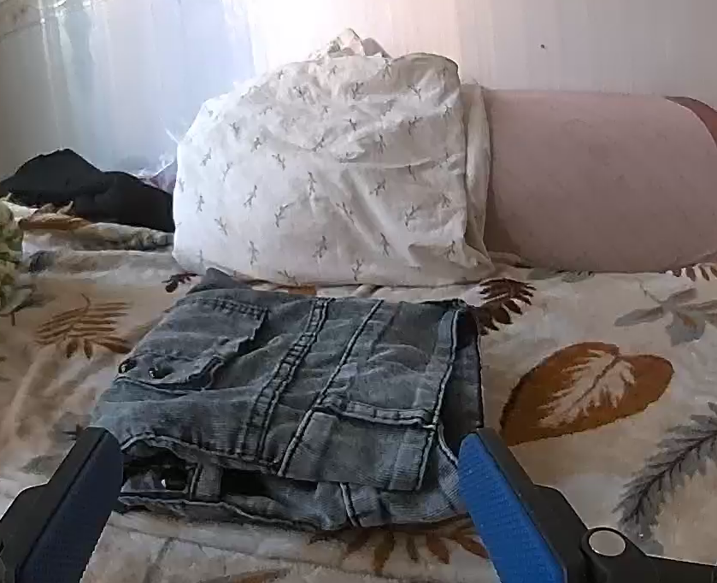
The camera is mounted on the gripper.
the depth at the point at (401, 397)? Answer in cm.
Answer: Looks like 27.8 cm.
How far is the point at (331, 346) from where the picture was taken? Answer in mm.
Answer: About 338 mm.
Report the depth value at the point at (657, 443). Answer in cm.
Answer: 30.9 cm or so.
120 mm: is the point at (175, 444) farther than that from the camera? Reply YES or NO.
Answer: YES
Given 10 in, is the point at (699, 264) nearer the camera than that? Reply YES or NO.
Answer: NO
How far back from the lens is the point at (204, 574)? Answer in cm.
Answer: I'd say 23.0 cm.
